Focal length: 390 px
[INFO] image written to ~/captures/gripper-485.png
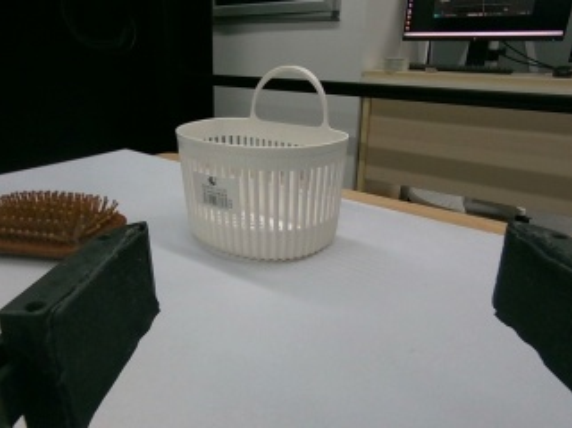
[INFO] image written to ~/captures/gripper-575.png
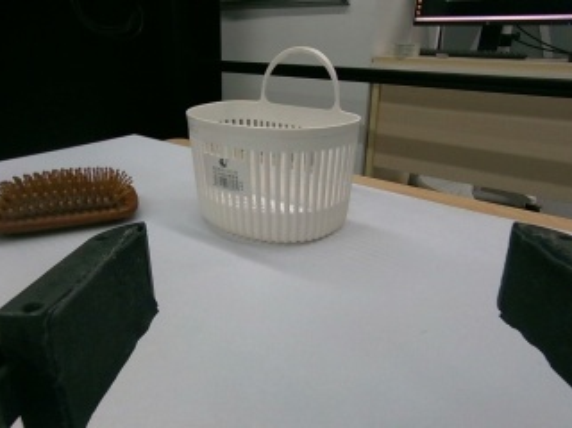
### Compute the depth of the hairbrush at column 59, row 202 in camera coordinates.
13.2 inches

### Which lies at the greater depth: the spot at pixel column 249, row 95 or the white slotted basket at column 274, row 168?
the spot at pixel column 249, row 95

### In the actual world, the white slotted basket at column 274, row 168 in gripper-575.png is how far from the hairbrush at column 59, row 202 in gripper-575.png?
7.5 inches

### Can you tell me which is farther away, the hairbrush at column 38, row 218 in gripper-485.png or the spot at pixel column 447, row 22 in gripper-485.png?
the spot at pixel column 447, row 22 in gripper-485.png

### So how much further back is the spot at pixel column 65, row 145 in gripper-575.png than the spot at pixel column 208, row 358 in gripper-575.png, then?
49.4 inches

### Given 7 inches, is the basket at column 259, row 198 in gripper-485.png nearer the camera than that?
no

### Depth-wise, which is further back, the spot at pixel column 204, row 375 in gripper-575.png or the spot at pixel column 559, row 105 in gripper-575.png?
the spot at pixel column 559, row 105 in gripper-575.png

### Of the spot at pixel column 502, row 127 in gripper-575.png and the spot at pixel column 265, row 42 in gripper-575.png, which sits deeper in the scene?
the spot at pixel column 265, row 42 in gripper-575.png

